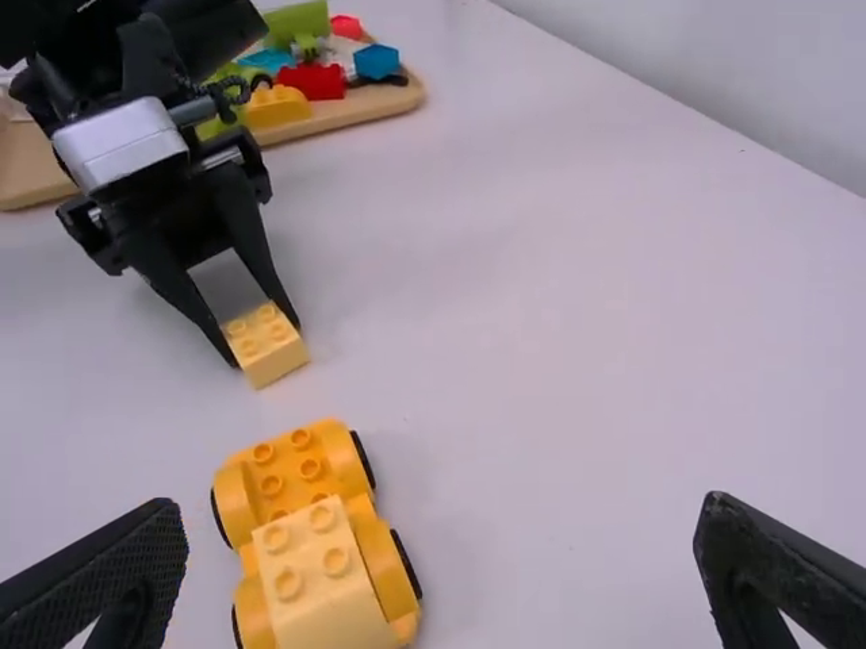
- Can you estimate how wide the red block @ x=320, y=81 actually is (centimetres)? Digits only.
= 3.2
